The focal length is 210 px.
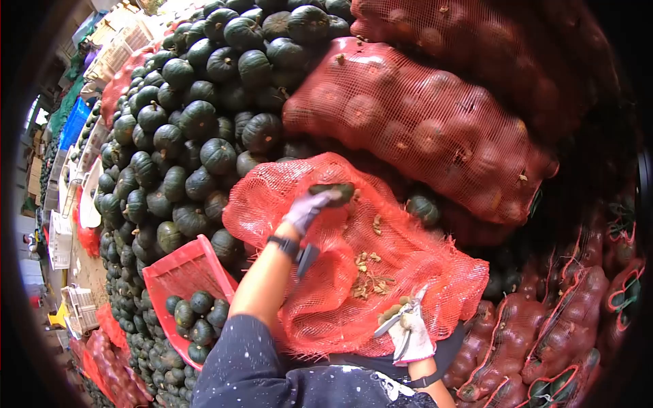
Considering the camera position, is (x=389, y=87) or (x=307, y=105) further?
(x=307, y=105)

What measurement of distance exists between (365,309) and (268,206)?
0.34 metres

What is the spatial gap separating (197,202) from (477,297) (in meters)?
0.75

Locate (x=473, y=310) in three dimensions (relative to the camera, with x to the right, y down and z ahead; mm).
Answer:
(312, 245, 343)

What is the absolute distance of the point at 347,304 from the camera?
0.49 metres

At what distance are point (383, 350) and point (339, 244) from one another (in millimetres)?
290

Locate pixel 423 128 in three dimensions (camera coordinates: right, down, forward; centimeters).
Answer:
(19.0, -15.2, 39.6)

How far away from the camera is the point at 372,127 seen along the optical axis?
1.416ft

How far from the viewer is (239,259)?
0.60 metres

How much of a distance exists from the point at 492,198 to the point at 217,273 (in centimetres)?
68.5

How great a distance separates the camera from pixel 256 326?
250mm

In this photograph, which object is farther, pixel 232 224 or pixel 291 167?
pixel 232 224

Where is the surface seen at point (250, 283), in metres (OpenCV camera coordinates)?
(-0.144, 0.144, 0.322)

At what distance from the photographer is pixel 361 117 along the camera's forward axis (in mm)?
425

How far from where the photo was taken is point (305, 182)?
1.427 ft

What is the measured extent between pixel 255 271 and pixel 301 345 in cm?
19.2

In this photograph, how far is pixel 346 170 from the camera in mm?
456

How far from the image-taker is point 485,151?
0.35m

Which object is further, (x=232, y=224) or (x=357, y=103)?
(x=232, y=224)

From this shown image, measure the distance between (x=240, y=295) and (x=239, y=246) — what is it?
12.51 inches

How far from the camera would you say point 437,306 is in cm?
37.7
